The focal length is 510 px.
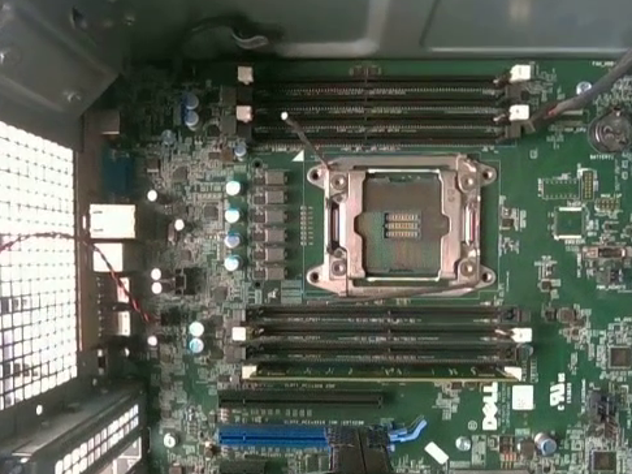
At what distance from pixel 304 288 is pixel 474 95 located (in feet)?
0.460

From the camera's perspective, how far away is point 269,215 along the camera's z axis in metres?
0.281

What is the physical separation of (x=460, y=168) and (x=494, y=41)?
6.7cm

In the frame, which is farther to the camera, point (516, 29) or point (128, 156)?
point (128, 156)

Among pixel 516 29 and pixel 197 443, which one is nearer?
pixel 516 29

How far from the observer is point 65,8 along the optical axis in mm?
200

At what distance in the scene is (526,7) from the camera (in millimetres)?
236

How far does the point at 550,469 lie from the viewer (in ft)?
0.904

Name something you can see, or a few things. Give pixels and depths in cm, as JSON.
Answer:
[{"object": "empty processor socket", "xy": [401, 225], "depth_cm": 28.2}, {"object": "green motherboard", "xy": [562, 292], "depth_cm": 27.9}]

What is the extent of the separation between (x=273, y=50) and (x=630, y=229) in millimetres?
221

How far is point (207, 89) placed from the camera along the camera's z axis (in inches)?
11.55

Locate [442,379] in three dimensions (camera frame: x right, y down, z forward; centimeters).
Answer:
(6.9, 7.8, 27.4)

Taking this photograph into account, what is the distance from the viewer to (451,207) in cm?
27.9

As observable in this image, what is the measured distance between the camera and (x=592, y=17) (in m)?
0.246

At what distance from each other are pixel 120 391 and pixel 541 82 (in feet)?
0.929

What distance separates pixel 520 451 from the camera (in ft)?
0.908

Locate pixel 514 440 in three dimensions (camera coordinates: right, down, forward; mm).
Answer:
(112, 114, 277)
